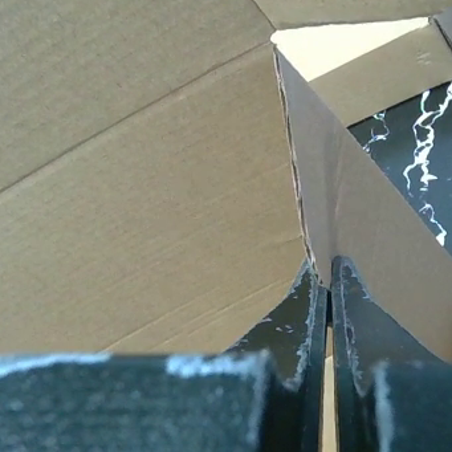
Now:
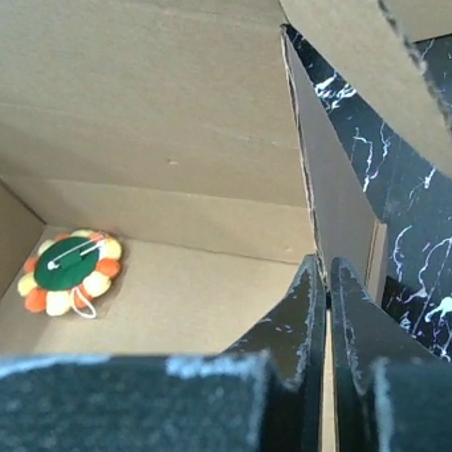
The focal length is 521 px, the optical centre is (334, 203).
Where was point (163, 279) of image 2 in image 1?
hidden
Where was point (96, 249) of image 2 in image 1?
hidden
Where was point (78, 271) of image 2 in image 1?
hidden
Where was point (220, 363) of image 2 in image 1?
on the gripper
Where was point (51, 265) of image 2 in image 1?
out of view
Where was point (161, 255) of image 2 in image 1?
hidden
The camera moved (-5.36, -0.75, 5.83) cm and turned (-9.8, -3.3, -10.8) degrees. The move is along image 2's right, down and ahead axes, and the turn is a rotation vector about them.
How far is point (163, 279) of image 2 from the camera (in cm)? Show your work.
Same point in image 1: hidden, so can't triangulate
Depth ~ 31.0 cm
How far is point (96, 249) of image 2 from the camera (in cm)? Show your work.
Same point in image 1: hidden, so can't triangulate
Depth ~ 31.8 cm
